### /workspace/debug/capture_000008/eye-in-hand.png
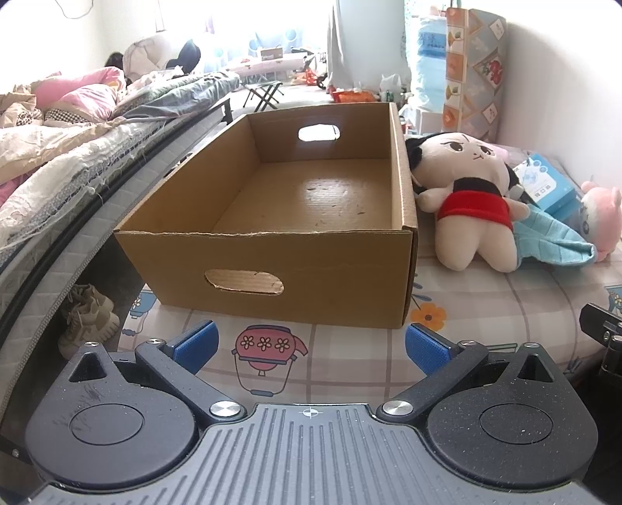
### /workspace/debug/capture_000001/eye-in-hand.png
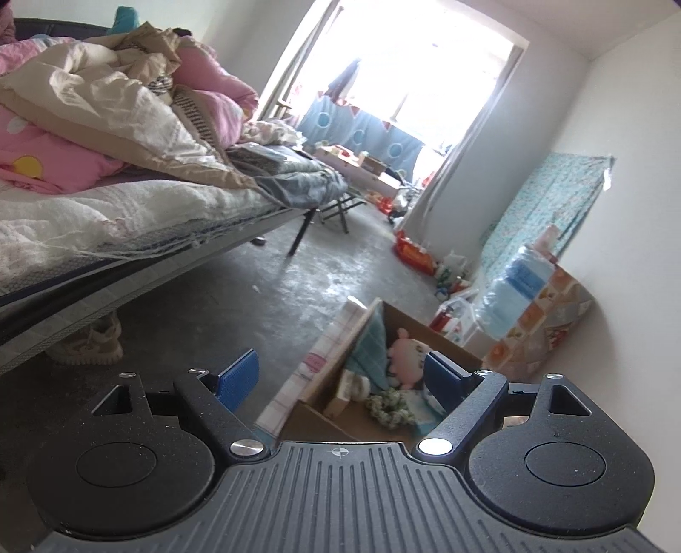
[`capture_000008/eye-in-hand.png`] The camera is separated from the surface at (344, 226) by 0.375 meters.
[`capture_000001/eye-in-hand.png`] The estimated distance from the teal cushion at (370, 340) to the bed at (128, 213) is 0.487 meters.
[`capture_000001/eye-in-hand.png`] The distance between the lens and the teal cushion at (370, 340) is 0.586 meters.
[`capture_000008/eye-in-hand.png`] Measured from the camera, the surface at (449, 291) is 0.268 meters away.
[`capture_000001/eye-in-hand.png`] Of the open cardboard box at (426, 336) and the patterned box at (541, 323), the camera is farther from the patterned box.
